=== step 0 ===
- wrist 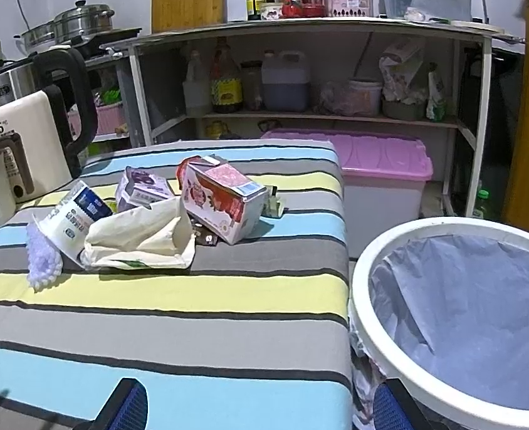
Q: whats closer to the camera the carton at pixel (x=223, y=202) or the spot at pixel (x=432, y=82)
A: The carton at pixel (x=223, y=202).
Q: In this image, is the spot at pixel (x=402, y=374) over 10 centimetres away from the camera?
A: Yes.
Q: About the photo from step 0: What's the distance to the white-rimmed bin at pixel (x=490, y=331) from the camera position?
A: ~34.5 centimetres.
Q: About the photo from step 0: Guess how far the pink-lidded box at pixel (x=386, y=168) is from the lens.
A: ~100.6 centimetres.
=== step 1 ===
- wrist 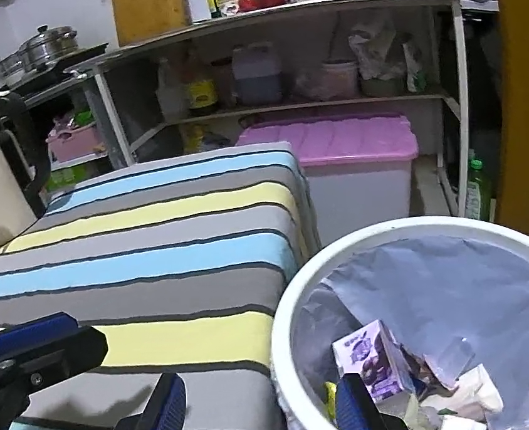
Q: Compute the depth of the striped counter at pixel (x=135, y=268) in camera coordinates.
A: ~36.0 centimetres.
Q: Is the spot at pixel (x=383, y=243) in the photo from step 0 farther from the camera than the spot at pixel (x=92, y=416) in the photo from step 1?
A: Yes.
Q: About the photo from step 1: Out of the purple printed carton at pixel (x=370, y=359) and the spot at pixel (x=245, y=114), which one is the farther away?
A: The spot at pixel (x=245, y=114).
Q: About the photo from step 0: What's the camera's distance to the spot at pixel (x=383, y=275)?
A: ~33.0 centimetres.
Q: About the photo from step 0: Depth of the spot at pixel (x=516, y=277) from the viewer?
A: ~32.9 centimetres.
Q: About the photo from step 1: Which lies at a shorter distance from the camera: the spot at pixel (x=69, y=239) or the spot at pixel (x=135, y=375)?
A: The spot at pixel (x=135, y=375).
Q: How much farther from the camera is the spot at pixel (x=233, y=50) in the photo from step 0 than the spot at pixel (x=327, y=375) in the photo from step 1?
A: 103.5 centimetres.
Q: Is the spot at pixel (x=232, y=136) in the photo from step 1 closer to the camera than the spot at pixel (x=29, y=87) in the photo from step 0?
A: No.
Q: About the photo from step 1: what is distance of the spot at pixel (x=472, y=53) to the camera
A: ~104.0 centimetres.
